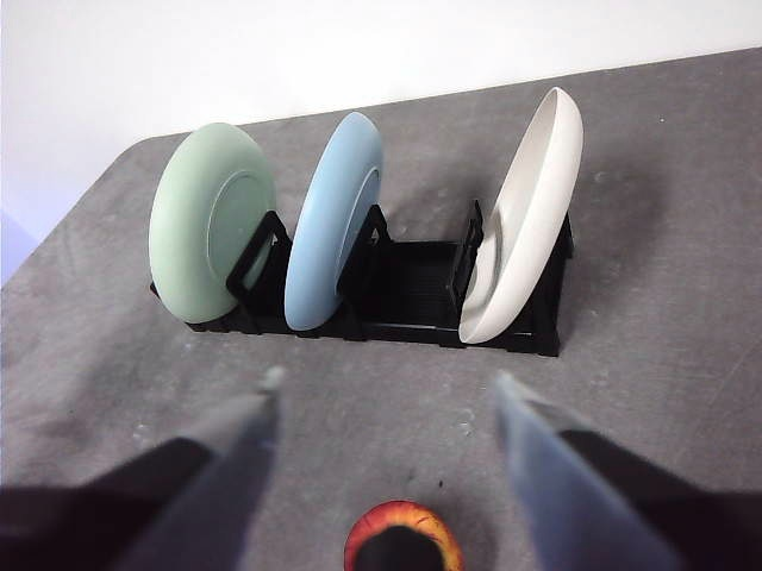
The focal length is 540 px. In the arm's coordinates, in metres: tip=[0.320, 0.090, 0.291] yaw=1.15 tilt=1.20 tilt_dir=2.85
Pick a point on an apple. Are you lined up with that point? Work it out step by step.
Apple: at (404, 539)
Where the gripper would land if lowered straight down: below the image
Offset right in the image ≈ -0.057 m
Offset up in the image ≈ 0.049 m
Image right, in the arm's axes = (cos(yaw), sin(yaw)) = (cos(1.15), sin(1.15)) = (0.408, 0.913)
Image up, in the arm's axes = (-sin(yaw), cos(yaw)) = (-0.913, 0.408)
Move = offset right × image right + offset up × image up = -0.057 × (0.408, 0.913) + 0.049 × (-0.913, 0.408) = (-0.068, -0.032) m
Goal = tip + move = (0.320, 0.090) + (-0.068, -0.032) = (0.252, 0.058) m
Length of the move = √((-0.068)² + (-0.032)²) = 0.075 m
Lined up (within 0.02 m)? 0.075 ≥ 0.02, so no
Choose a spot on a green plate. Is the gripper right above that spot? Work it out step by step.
Green plate: at (208, 220)
Where the gripper would land if lowered straight down: below the image
Offset right in the image ≈ -0.213 m
Offset up in the image ≈ 0.312 m
Image right, in the arm's axes = (cos(yaw), sin(yaw)) = (cos(1.15), sin(1.15)) = (0.408, 0.913)
Image up, in the arm's axes = (-sin(yaw), cos(yaw)) = (-0.913, 0.408)
Move = offset right × image right + offset up × image up = -0.213 × (0.408, 0.913) + 0.312 × (-0.913, 0.408) = (-0.372, -0.067) m
Goal = tip + move = (0.320, 0.090) + (-0.372, -0.067) = (-0.052, 0.023) m
Length of the move = √((-0.372)² + (-0.067)²) = 0.378 m
Lined up (within 0.02 m)? 0.378 ≥ 0.02, so no
